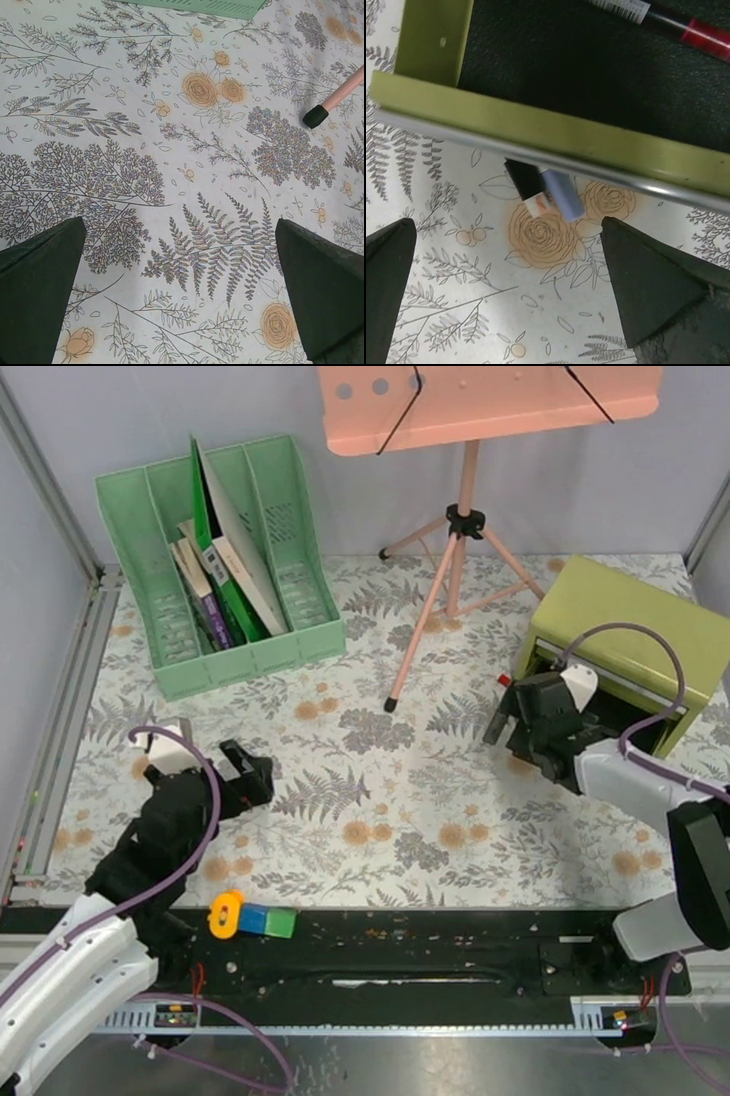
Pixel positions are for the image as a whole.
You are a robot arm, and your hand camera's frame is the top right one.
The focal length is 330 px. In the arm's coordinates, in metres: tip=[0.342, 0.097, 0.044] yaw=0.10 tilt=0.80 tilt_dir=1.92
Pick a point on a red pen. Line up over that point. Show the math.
Red pen: pixel (716, 38)
Where the gripper would land: (525, 210)
Gap right in the image ≈ 0.085 m
Gap up in the image ≈ 0.080 m
Image right, in the arm's axes = (cos(yaw), sin(yaw)) = (cos(0.10), sin(0.10)) = (0.995, 0.100)
Image up, in the arm's axes = (-sin(yaw), cos(yaw)) = (-0.100, 0.995)
Move = gap right · image right + gap up · image up = 0.085 · (0.995, 0.100) + 0.080 · (-0.100, 0.995) = (0.077, 0.088) m
Target = tip + move = (0.342, 0.097) + (0.077, 0.088) = (0.419, 0.185) m
Distance to move = √(0.077² + 0.088²) = 0.117 m
Lined up before moving (within 0.02 m)? 0.117 ≥ 0.02, so no
